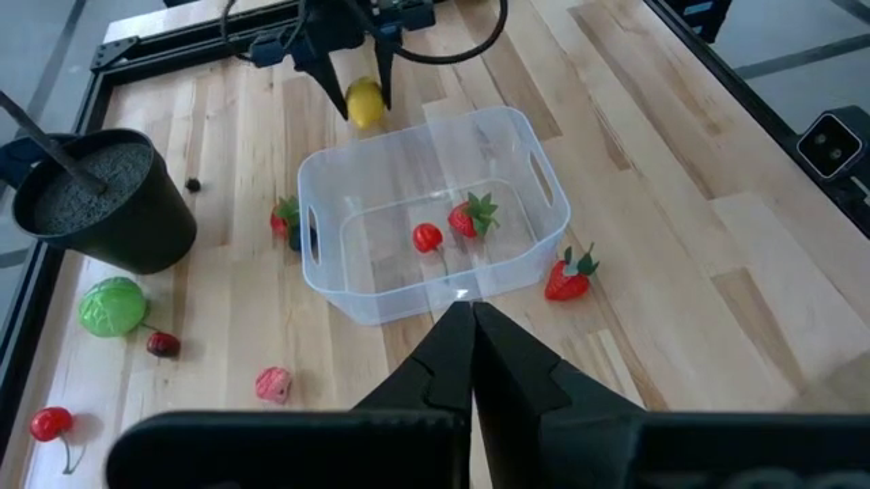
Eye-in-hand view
Q: In mm, what is the displacement from the camera's optical center to the lemon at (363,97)? Use the axes x right, y down, z forward.
A: (-78, -157, 456)
